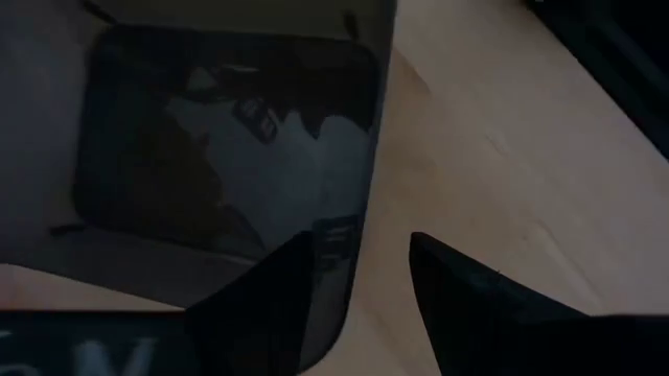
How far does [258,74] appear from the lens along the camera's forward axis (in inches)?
6.93

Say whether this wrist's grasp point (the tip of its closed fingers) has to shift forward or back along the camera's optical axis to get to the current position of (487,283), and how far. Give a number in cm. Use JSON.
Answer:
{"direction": "back", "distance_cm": 3.9}

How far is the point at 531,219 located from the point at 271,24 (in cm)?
15.9

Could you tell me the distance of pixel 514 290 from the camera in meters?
0.068

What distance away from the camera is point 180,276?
186mm

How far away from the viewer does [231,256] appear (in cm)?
18.0

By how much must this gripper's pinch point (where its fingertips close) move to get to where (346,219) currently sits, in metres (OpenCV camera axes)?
(-0.005, -0.005, 0.059)

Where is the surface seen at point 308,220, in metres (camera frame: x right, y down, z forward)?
(-0.014, 0.015, 0.172)

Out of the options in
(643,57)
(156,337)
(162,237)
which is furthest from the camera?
(162,237)

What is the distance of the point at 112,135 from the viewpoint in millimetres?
192

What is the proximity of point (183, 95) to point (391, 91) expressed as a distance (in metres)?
0.112

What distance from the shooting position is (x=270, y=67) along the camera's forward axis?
17.5cm

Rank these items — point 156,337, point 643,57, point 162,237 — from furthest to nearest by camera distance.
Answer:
point 162,237, point 643,57, point 156,337

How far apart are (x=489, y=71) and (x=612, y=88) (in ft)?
0.170

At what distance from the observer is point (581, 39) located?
15.0cm

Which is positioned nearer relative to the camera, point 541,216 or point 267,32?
point 541,216

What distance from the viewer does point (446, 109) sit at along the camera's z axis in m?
0.161

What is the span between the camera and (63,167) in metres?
0.198

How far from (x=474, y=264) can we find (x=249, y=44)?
15.6cm

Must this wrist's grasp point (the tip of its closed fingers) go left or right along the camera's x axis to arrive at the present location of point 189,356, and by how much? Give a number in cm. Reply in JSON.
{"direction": "left", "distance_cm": 2.5}

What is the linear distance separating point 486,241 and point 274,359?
12.6 cm

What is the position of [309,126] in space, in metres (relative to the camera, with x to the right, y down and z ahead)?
(-0.014, -0.033, 0.172)

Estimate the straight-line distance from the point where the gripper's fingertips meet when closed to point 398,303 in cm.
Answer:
6.8

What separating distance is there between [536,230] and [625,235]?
36 mm

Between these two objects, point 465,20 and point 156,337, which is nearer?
point 156,337

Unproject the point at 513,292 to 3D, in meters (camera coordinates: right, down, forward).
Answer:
(0.035, 0.020, 0.067)
